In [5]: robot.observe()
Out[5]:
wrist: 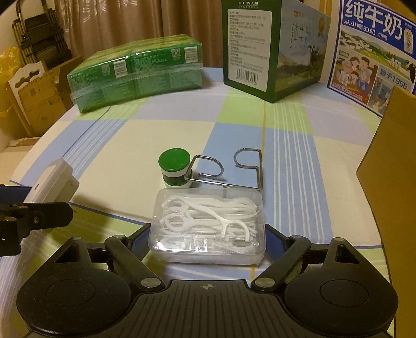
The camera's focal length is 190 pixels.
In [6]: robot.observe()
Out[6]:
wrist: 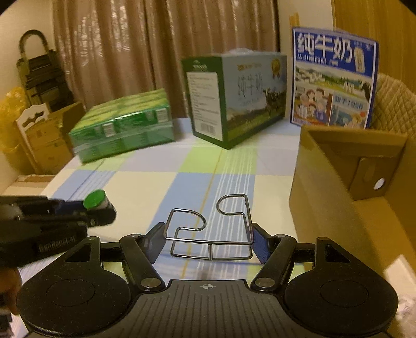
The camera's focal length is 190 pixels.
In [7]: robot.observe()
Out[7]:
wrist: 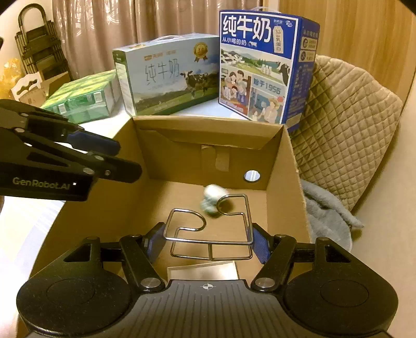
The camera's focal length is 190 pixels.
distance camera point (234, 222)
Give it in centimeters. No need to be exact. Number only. 28
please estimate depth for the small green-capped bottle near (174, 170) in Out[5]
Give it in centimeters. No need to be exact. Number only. 17
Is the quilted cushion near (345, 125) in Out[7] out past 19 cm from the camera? Yes.
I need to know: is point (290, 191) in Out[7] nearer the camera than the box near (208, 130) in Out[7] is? Yes.
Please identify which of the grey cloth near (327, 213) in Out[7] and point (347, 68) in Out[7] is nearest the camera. point (347, 68) in Out[7]
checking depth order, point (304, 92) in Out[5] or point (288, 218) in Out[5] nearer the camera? point (288, 218) in Out[5]
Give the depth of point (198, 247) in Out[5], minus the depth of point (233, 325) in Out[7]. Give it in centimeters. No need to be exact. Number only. 8
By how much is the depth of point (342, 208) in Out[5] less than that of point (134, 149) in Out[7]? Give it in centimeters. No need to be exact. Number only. 10
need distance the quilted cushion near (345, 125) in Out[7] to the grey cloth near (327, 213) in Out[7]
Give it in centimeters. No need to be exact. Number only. 29
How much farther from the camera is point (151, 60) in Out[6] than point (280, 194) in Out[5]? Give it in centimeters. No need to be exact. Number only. 98
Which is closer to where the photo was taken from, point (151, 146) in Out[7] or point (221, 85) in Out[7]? point (151, 146) in Out[7]
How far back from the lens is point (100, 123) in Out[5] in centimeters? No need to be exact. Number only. 29
